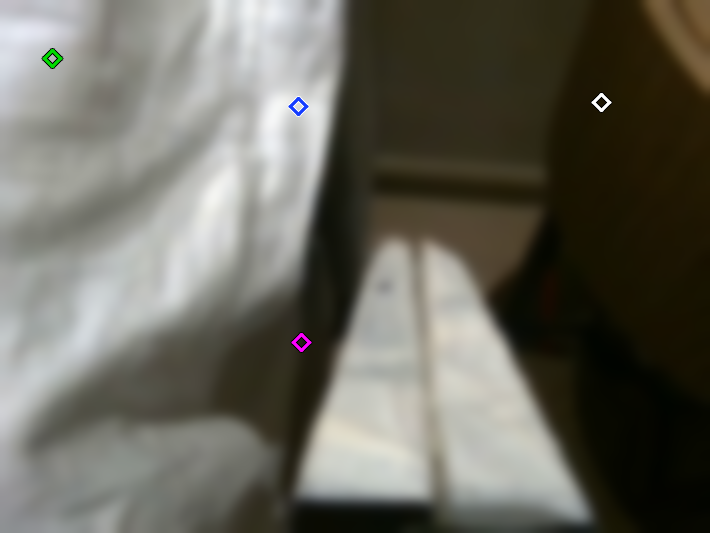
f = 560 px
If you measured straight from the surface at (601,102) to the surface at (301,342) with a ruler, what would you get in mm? roughly 295 millimetres
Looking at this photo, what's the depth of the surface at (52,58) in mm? roughly 165 millimetres
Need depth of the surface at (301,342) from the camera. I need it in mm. roughly 480 millimetres
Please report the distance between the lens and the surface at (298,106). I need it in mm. roughly 252 millimetres
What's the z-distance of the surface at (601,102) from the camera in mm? roughly 296 millimetres
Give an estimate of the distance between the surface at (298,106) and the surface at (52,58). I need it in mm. roughly 107 millimetres
